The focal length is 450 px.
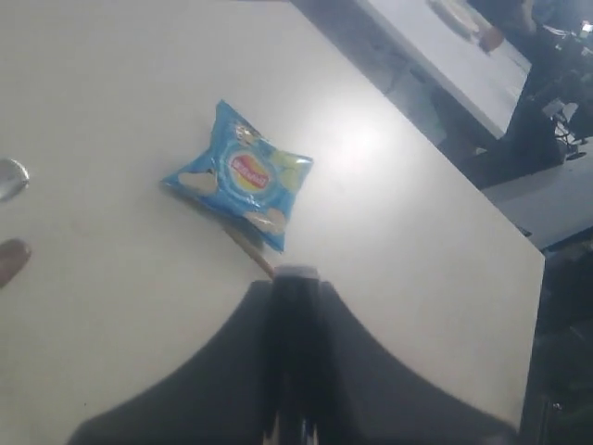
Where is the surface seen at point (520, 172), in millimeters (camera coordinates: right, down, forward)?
(880, -114, 1802)

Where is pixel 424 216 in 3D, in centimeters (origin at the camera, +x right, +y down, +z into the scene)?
(19.2, 2.1, 67.9)

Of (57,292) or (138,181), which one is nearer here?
(57,292)

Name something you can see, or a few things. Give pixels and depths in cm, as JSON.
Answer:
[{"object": "brown stick", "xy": [248, 248], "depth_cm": 43.3}]

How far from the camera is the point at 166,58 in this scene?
560 mm

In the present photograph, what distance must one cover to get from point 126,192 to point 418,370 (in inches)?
13.00

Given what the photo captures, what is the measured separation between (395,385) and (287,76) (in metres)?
0.689

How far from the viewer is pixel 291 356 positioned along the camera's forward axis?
10.7 centimetres

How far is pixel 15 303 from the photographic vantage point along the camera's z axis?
11.58 inches

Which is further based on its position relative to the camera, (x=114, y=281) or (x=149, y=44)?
(x=149, y=44)

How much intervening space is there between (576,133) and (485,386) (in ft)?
4.848

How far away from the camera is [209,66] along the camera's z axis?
23.83 inches

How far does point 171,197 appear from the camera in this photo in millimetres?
421

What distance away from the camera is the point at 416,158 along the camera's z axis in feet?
2.614

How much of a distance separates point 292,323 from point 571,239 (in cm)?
202.1

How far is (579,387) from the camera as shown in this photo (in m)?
2.093

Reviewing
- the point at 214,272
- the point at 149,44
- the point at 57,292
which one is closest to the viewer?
the point at 57,292

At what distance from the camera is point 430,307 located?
541 millimetres
